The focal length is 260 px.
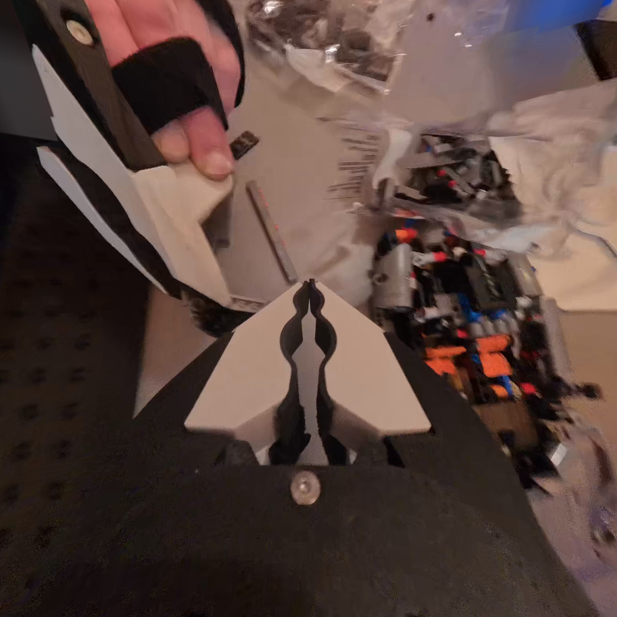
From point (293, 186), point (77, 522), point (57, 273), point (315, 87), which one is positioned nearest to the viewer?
point (77, 522)

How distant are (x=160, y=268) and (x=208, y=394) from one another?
3.31 inches

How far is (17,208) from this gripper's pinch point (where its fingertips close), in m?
0.24

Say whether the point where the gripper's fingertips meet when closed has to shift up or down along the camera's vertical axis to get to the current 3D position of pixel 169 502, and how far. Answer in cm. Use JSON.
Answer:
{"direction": "down", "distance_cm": 5.0}

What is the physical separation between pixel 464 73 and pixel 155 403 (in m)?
0.46

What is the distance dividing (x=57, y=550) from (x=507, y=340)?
0.940ft

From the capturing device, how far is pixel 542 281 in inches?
9.13

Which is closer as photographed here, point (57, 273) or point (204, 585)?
point (204, 585)

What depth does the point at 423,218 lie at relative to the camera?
210mm

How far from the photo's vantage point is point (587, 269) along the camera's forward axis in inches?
9.38

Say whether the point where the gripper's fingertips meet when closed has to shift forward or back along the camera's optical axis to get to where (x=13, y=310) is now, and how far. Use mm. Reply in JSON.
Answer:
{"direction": "forward", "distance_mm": 26}

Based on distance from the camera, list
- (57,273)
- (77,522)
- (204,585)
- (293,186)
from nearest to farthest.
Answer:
(204,585), (77,522), (57,273), (293,186)

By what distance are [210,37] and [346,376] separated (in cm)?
15.3

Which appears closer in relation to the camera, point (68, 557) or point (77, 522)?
point (68, 557)

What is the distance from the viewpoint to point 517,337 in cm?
16.4

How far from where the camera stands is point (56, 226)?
0.20 metres

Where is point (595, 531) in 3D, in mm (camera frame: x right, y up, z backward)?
(156, -121, -140)

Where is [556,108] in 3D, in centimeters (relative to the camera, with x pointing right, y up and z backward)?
(19.8, 16.0, -20.7)

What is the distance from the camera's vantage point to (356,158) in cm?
26.6

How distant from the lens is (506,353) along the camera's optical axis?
16.9cm

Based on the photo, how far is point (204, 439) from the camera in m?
0.06

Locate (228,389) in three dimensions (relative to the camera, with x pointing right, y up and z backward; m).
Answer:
(-0.023, -0.023, -0.073)

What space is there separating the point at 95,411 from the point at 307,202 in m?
0.23

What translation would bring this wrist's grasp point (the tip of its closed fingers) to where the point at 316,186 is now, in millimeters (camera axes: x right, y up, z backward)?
(7, 104, -100)

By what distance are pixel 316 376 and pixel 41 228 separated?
0.783ft

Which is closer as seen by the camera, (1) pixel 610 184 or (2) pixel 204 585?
(2) pixel 204 585

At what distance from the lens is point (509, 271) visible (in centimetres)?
16.9
